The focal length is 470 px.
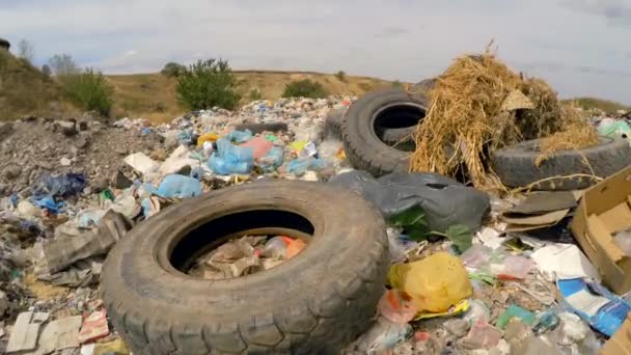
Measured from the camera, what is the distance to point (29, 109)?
66.3 feet

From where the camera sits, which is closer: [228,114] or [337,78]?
[228,114]

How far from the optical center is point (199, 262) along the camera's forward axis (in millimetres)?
3064

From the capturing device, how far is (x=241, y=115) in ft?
27.2

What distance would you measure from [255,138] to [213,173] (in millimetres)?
971

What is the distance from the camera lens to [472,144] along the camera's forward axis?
158 inches

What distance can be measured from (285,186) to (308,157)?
206cm

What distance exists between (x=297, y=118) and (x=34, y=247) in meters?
4.49

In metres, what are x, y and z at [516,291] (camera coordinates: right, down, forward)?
(1.17, 0.66, 2.71)

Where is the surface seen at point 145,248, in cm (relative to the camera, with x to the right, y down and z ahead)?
(-95, 40, 262)

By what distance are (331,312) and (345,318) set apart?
99 mm

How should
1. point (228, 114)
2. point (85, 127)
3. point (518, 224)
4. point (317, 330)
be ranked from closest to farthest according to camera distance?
point (317, 330) → point (518, 224) → point (85, 127) → point (228, 114)

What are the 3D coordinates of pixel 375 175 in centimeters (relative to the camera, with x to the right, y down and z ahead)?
(56, -1, 436)

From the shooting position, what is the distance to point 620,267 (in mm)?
2490

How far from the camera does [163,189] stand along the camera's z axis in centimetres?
438

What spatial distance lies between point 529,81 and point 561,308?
2.73 metres

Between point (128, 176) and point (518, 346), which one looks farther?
point (128, 176)

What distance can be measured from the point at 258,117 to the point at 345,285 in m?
6.15

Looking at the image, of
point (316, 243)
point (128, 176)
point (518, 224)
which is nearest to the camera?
point (316, 243)

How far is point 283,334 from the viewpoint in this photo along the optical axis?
1.93 m

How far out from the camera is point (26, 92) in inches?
830

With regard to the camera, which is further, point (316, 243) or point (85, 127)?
point (85, 127)

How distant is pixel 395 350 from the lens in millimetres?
2336
